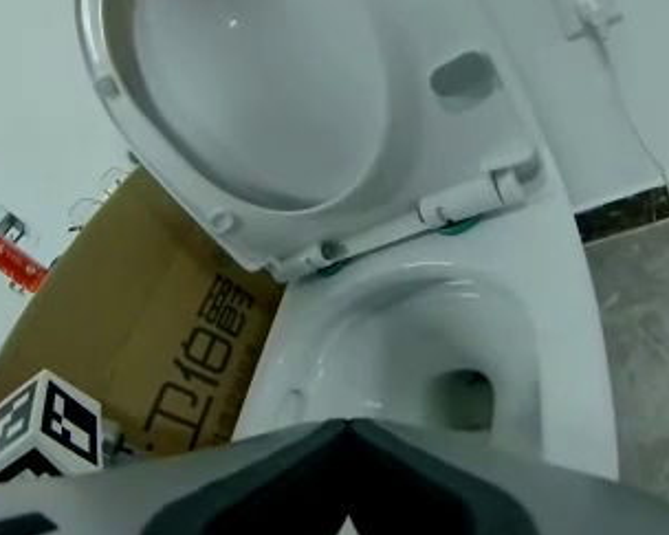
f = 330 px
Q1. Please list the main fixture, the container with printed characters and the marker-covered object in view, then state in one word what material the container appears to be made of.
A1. Cardboard

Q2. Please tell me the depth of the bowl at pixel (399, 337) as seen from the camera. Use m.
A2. ~0.405 meters.

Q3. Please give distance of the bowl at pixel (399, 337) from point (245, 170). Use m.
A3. ~0.266 meters.

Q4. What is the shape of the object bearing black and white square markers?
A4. The object is shaped like a cube.

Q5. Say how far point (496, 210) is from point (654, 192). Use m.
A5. ~0.455 meters.

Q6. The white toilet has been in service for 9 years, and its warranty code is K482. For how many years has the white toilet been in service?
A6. The white toilet has been in service for 9 years.

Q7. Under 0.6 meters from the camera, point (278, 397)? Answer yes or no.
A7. Yes.

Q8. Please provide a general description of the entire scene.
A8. The photo shows a white toilet with its seat raised, viewed from above. A brown cardboard box with dark printed characters stands to its left, along with a cube bearing black and white markers. Part of a grey and black gripper is visible along the bottom edge.

